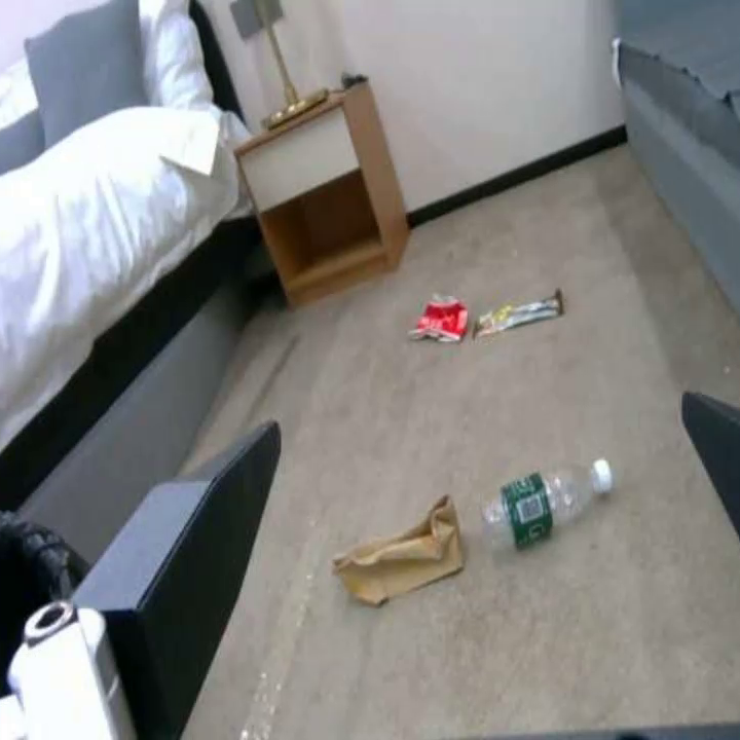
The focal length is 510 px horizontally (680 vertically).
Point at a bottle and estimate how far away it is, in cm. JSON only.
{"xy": [537, 502], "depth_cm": 66.1}
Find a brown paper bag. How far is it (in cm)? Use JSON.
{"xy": [382, 568], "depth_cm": 70.4}
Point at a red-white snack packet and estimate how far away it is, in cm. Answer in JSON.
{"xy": [444, 315], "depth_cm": 123.6}
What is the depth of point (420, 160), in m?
1.875
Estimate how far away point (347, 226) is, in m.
1.963
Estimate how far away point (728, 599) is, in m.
0.539
